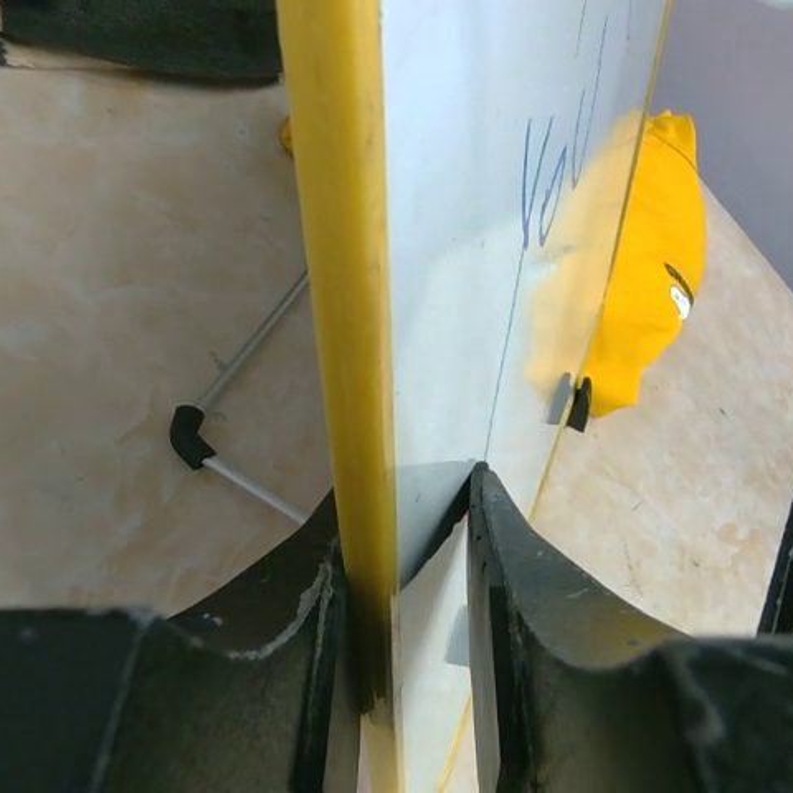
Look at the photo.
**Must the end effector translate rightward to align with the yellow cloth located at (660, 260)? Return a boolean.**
True

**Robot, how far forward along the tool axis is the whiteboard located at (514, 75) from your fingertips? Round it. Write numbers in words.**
Two centimetres

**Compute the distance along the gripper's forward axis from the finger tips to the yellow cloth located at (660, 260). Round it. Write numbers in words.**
Thirty centimetres

